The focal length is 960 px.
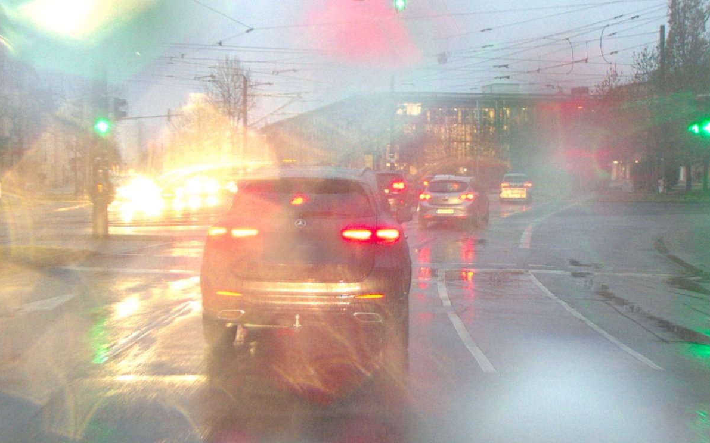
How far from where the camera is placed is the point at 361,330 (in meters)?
7.60

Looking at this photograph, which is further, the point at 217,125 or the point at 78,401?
the point at 217,125

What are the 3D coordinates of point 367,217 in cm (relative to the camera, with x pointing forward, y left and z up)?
(766, -10, 3)

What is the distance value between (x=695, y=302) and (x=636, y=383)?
19.6ft

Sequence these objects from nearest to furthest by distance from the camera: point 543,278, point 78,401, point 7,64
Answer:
point 78,401
point 543,278
point 7,64

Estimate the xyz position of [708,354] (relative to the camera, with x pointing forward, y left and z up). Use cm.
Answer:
(899, -323, -116)

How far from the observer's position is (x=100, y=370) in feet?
24.4

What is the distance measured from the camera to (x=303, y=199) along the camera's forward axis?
302 inches

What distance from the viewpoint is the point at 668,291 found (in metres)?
13.9

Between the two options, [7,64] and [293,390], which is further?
[7,64]

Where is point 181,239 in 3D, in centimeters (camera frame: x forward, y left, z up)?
(760, 138, -14)

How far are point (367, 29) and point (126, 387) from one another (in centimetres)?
319

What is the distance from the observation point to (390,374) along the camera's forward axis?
7539 mm

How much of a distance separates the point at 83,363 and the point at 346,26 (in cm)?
332

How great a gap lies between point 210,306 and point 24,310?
13.0ft

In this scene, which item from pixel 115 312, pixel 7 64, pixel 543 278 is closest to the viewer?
pixel 115 312

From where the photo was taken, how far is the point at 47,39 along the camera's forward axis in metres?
49.8

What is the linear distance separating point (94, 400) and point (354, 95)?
2.95 m

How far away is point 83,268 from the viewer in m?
15.6

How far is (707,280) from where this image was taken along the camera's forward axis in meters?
16.1

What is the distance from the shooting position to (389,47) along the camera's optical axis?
755 centimetres

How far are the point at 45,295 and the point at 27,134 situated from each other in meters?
41.6
